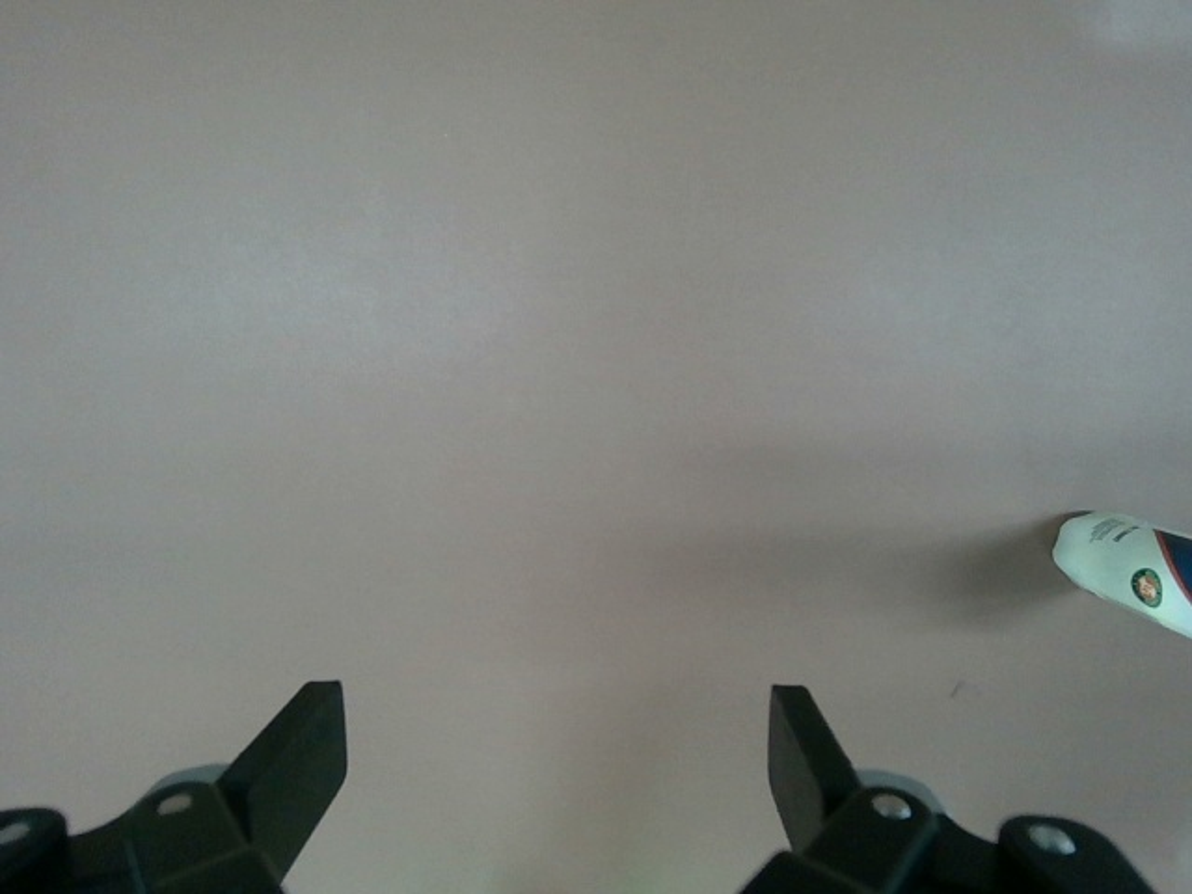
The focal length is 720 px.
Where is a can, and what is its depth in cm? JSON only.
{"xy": [1131, 576], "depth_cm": 56.4}
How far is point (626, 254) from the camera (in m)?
0.618
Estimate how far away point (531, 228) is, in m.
0.613
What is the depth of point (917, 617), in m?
0.670
